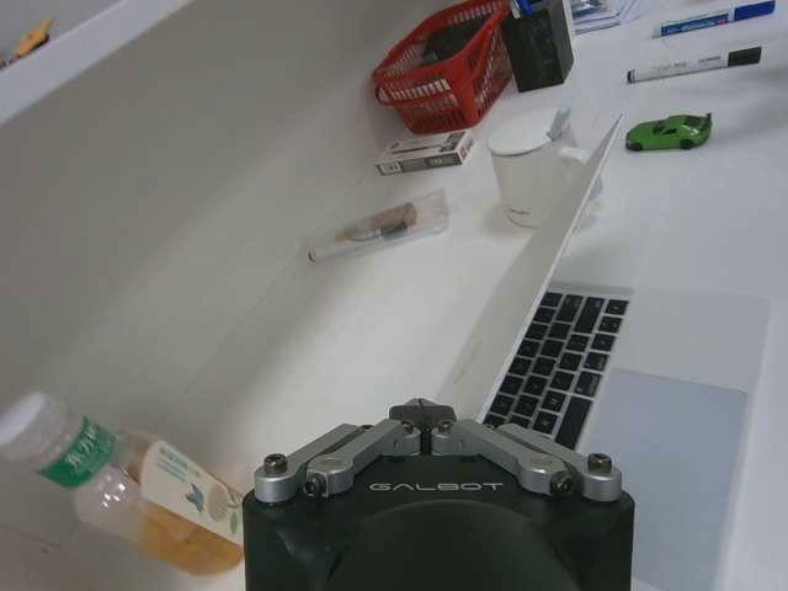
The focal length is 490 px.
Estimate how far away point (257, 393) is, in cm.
53.7
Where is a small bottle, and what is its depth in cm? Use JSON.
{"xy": [138, 489], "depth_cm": 32.6}
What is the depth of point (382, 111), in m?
0.819
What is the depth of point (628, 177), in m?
0.520
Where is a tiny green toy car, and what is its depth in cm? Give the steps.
Pixel: (685, 132)
Edges: (668, 118), (669, 148)
Size in pixels = √((669 − 668)² + (148 − 118)²) = 30 px
Real size ≈ 3.3 cm
Depth = focal length × real size / size in pixels = 490 × 3.3 / 30 = 53.9 cm
